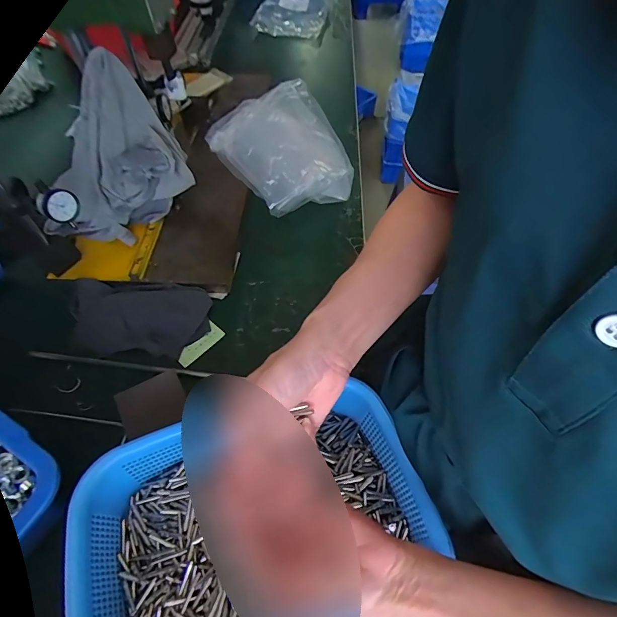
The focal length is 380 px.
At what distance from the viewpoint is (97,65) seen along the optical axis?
0.494 metres

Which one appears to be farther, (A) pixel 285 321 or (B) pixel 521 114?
(A) pixel 285 321

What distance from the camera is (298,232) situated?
59.7 cm

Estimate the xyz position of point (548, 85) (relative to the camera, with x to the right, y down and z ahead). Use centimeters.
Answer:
(8.1, -7.5, 12.9)

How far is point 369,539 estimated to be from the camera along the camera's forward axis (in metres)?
0.255

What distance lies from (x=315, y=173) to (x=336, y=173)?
0.032 metres

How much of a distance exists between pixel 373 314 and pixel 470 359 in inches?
4.57

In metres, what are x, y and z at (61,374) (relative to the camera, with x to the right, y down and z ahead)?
(-0.291, 0.078, 0.449)

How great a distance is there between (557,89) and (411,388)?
23.0 cm

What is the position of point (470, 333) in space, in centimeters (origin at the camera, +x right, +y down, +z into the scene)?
(7.6, 1.2, 17.8)

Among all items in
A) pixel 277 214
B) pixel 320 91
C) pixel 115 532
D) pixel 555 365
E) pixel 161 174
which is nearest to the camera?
pixel 555 365

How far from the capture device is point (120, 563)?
0.335m

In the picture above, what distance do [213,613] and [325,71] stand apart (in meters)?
1.195

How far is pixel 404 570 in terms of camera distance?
242 millimetres

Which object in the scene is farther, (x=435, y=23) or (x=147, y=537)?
(x=435, y=23)

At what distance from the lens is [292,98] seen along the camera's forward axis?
60.0 centimetres

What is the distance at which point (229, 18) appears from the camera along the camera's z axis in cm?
95.9

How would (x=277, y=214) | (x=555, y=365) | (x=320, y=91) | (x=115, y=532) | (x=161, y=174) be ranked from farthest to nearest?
(x=320, y=91) > (x=277, y=214) > (x=161, y=174) > (x=115, y=532) > (x=555, y=365)

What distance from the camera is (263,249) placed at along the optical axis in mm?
572

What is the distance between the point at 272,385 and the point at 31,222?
0.402 metres

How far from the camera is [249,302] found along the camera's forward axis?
0.521m

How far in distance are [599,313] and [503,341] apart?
0.149ft
